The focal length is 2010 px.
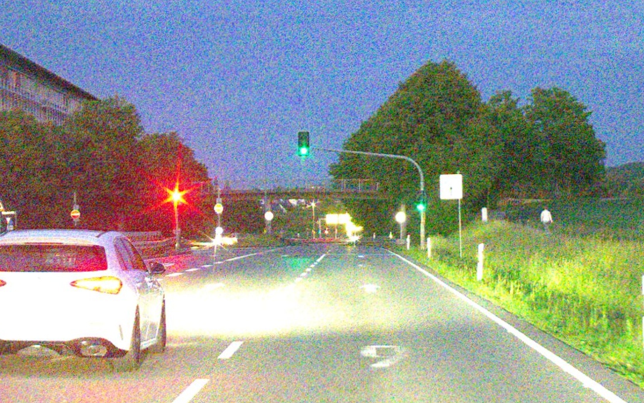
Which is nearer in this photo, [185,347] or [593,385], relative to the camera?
[593,385]

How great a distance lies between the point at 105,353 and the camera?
1849cm

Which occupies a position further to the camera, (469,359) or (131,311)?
(469,359)

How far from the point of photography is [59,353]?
18557 millimetres

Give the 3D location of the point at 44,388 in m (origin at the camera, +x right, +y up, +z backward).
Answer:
(-2.52, -1.69, -18.39)

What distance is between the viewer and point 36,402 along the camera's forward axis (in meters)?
16.9

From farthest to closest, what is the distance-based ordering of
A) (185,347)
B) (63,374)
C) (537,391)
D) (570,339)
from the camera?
(570,339), (185,347), (63,374), (537,391)

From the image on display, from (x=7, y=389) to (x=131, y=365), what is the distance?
4.42 feet

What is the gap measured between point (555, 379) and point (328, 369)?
262cm

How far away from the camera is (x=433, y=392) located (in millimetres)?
18016

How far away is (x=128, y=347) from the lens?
18686mm

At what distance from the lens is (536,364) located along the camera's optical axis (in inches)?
837

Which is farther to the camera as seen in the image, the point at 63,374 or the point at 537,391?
the point at 63,374

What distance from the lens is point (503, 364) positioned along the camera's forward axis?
70.7ft

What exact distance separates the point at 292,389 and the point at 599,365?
14.9 feet

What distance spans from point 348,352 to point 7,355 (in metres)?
5.72

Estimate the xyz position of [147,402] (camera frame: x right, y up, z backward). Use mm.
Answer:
(-1479, -1680, -17026)

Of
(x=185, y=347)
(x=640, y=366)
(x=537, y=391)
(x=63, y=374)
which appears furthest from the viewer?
(x=185, y=347)

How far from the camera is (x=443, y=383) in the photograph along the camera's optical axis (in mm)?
19136

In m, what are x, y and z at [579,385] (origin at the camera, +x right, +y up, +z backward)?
(2.43, -1.72, -18.92)

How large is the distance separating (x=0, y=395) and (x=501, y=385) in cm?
462

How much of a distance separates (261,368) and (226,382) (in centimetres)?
179

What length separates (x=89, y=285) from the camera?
18.7m
